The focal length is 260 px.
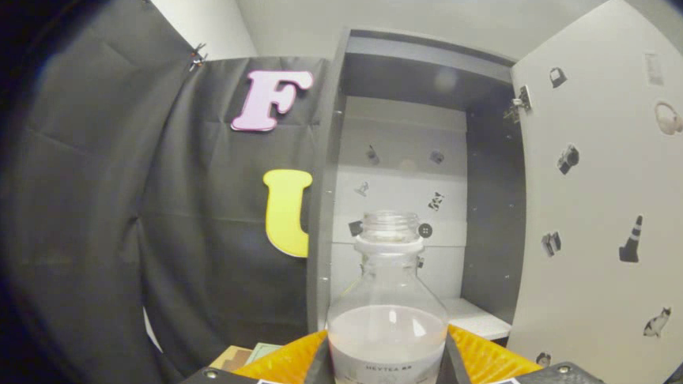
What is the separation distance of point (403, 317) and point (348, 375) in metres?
0.048

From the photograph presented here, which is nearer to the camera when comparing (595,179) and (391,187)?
(595,179)

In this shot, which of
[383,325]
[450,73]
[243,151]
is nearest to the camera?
[383,325]

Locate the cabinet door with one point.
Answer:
(617,214)

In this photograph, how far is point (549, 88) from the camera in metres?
0.294

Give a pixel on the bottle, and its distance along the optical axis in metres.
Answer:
(387, 357), 0.085 metres

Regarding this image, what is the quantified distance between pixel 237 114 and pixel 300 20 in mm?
1525

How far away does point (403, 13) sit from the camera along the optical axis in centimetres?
141.8

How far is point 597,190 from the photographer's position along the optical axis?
0.205 m

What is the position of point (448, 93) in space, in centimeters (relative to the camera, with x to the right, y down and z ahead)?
(26.5, -29.5, 56.5)

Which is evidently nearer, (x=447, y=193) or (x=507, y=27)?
(x=447, y=193)

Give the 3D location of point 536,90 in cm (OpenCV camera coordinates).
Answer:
(35.0, -22.7, 33.0)

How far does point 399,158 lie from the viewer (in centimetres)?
67.1

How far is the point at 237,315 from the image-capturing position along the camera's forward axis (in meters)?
0.721

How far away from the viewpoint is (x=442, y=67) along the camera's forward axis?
1.406 feet

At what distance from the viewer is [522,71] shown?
0.364m

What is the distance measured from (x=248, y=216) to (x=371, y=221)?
0.768 metres

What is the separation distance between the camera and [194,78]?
3.048 ft

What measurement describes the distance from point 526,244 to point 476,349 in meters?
0.378
